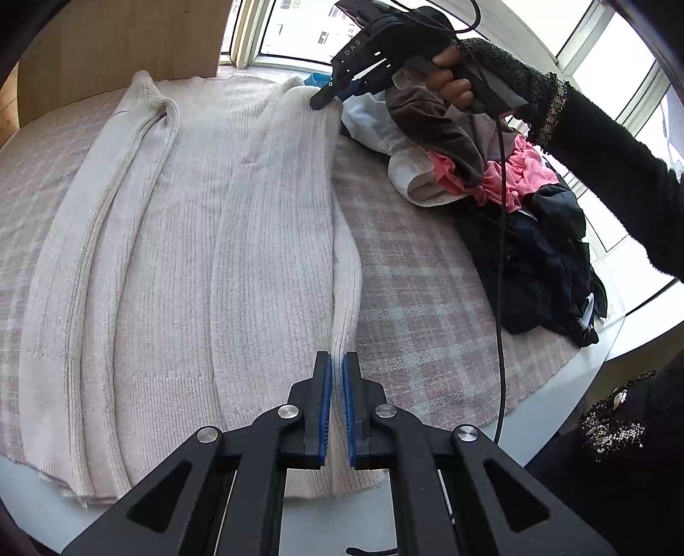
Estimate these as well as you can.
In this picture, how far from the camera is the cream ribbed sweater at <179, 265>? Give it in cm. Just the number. 15.2
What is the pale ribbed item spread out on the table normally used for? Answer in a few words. Wearing as clothing
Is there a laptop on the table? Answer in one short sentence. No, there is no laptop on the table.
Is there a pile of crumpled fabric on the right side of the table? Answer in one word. Yes
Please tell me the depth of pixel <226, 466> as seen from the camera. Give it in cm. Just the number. 6.5
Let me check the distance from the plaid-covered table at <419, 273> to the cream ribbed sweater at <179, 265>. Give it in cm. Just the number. 19.0
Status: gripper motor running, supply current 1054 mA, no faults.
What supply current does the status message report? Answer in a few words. 1054 mA
